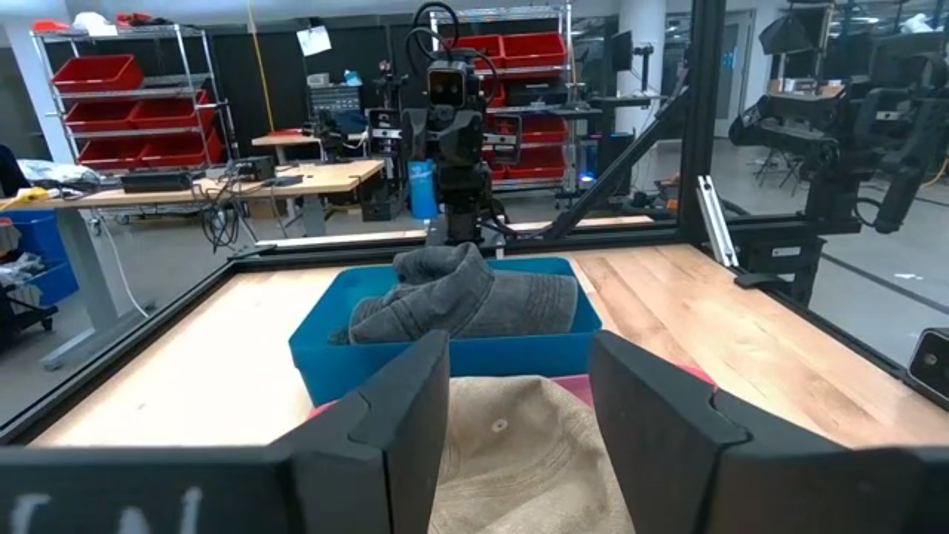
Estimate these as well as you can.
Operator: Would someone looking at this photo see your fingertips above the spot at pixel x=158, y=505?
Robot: Yes
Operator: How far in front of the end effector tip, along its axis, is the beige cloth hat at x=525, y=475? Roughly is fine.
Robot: 11 cm
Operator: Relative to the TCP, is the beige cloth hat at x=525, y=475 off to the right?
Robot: Yes
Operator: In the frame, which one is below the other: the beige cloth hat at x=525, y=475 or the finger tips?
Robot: The beige cloth hat at x=525, y=475
